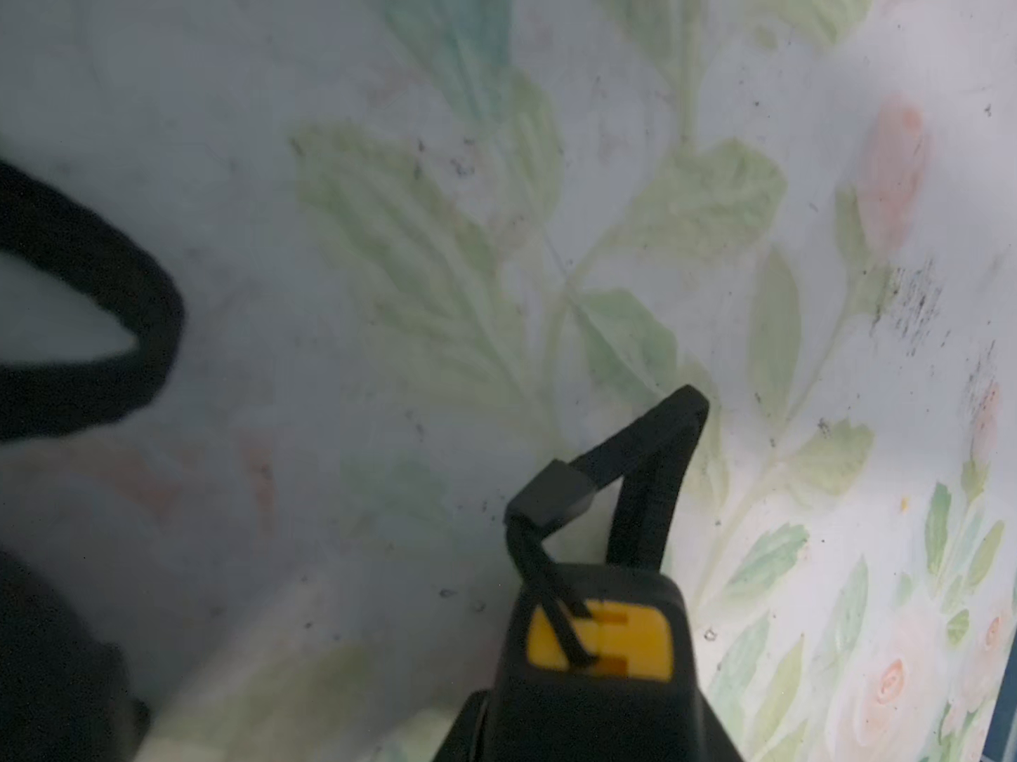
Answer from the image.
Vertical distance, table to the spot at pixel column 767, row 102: 0.000 m
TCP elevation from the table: 0.023 m
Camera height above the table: 0.092 m
